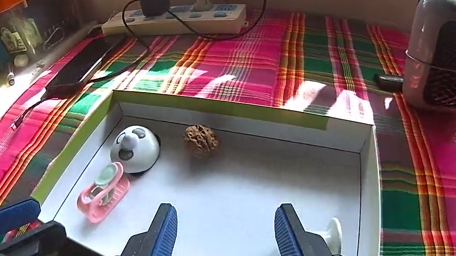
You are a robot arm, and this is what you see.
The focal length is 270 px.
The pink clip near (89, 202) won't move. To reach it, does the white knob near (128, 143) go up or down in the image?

down

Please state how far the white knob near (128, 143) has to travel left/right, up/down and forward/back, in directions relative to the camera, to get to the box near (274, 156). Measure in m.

0.120 m right, 0.011 m down and 0.005 m forward

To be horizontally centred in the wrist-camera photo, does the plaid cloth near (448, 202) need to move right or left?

left

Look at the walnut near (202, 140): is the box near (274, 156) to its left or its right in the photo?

right

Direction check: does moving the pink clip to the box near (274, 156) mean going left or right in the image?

right

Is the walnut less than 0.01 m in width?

no

